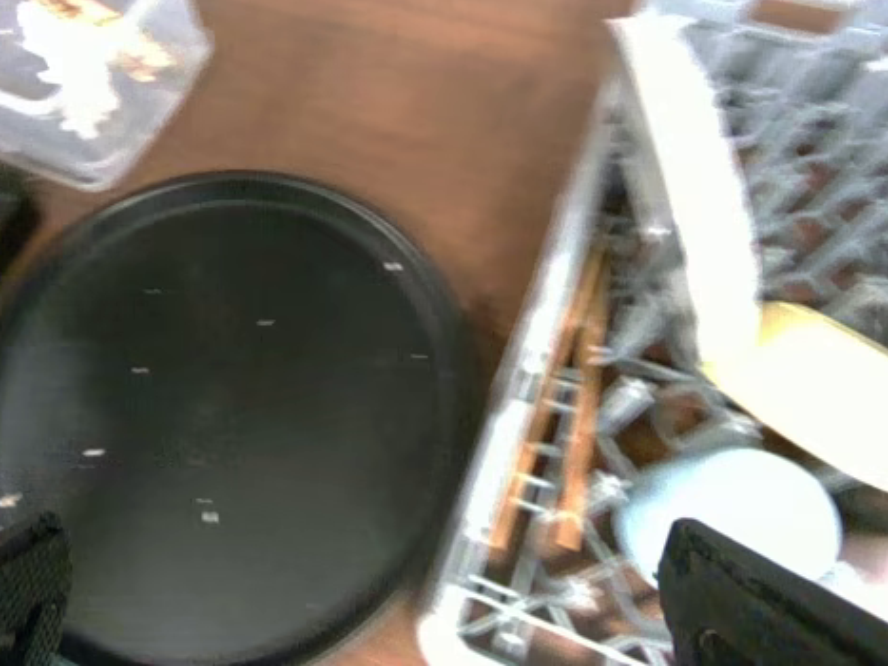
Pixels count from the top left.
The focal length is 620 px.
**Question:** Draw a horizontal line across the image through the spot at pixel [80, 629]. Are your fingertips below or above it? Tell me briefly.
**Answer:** In the image, the fingertips are above the spot at pixel [80, 629].

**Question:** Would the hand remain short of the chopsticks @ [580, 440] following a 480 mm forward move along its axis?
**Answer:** nope

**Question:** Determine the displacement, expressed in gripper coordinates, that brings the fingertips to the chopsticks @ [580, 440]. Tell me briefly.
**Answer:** You'd move 139 mm right, 162 mm down and 256 mm forward.

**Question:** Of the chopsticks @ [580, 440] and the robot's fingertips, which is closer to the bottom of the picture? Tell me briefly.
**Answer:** The robot's fingertips are closer to the bottom edge than the chopsticks @ [580, 440].

